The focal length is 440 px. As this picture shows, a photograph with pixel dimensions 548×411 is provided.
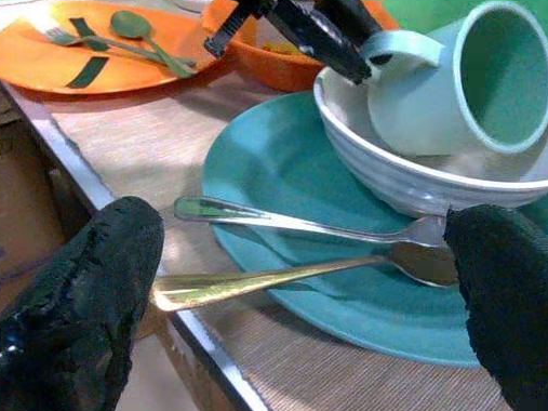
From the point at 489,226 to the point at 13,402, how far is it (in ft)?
0.27

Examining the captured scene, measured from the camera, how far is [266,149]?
29.0cm

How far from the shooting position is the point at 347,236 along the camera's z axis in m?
0.23

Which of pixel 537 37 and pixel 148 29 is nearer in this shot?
pixel 537 37

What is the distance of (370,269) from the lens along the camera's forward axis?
0.23 metres

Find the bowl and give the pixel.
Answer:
(452, 175)

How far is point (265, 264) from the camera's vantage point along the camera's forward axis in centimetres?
21.5

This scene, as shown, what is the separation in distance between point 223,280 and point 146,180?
131mm

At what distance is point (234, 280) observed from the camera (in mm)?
186

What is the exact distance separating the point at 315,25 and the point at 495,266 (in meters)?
0.18

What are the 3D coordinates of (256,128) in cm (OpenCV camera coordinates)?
(-1.2, -5.2, 29.3)

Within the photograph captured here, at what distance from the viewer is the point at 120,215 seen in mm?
87

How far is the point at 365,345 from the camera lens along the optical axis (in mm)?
176

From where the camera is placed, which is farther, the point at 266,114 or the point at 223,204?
the point at 266,114

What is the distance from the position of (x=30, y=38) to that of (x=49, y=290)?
18.34 inches

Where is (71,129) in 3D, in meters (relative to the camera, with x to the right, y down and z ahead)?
(-0.154, -0.058, 0.331)

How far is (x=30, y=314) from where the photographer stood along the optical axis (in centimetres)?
6.0

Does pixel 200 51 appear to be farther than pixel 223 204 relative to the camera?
Yes
